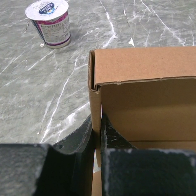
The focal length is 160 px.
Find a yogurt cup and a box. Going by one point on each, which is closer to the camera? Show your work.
Yogurt cup: at (50, 22), depth ≈ 25.6 cm
Box: at (163, 102), depth ≈ 13.2 cm
Depths: 13.2 < 25.6
Answer: box
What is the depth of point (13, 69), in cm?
28.3
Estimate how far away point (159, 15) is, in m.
0.359
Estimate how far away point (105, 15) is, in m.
0.366
